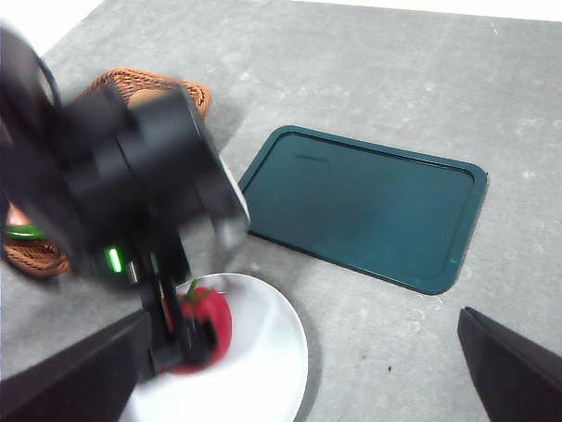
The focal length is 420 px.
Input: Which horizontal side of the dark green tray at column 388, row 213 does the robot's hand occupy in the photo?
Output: left
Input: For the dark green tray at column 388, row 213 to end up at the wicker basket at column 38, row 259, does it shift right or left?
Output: left
